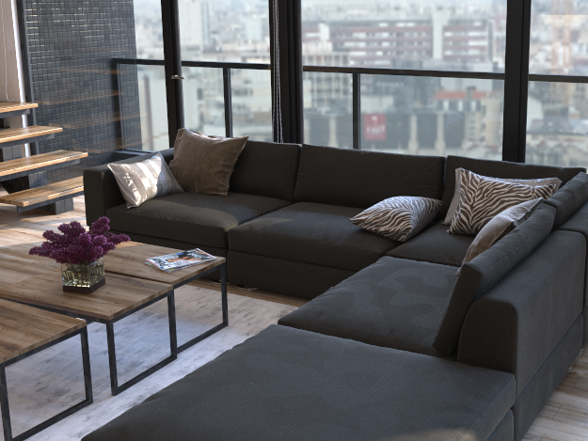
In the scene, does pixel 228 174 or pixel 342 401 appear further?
pixel 228 174

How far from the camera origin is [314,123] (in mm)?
5690

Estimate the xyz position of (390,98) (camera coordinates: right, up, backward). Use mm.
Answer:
(625, 790, -5332)

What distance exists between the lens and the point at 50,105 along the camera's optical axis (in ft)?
23.0

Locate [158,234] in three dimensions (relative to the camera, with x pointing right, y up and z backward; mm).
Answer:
(-780, -79, -4899)

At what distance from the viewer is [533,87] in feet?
15.8

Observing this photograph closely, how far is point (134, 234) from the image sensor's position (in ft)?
16.5

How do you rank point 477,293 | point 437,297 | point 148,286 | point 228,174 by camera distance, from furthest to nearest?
point 228,174 > point 148,286 > point 437,297 > point 477,293

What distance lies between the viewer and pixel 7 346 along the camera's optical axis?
314 cm

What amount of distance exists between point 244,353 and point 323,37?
3.05 m

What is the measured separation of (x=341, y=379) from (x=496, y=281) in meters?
0.68

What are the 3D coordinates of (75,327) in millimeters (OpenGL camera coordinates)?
(-839, -412, -3309)

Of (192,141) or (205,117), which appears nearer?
(192,141)

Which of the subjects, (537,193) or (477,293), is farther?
(537,193)

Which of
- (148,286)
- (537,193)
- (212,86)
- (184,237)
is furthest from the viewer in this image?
(212,86)

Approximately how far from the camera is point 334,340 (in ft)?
10.1

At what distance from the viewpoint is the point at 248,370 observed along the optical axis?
281cm

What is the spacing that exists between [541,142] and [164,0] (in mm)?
2943

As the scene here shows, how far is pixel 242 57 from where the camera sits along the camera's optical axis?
19.3ft

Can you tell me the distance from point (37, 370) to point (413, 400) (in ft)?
6.24

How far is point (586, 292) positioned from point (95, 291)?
7.02 feet

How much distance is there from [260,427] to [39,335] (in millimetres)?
1178

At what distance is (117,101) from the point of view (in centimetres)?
660
